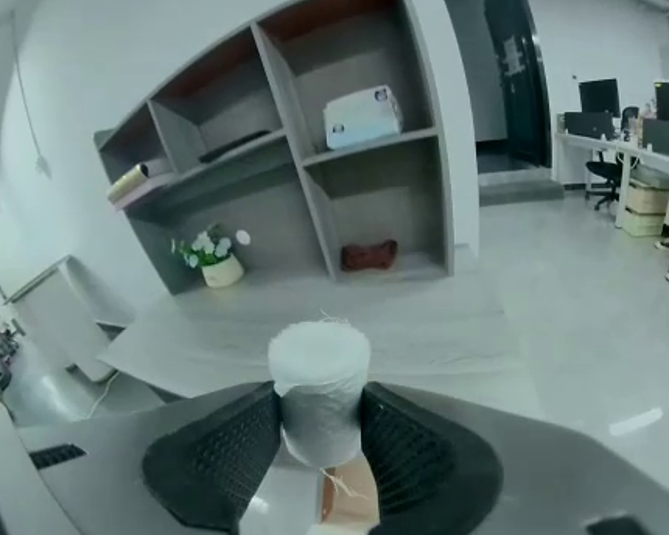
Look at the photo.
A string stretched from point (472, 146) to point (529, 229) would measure 185 centimetres.
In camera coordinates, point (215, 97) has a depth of 47 centimetres.
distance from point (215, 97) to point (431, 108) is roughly 51 centimetres
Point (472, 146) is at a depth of 43 centimetres.
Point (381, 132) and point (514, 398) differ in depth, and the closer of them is point (514, 398).
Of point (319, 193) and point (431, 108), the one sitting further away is point (319, 193).
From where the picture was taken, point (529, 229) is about 167 centimetres away.
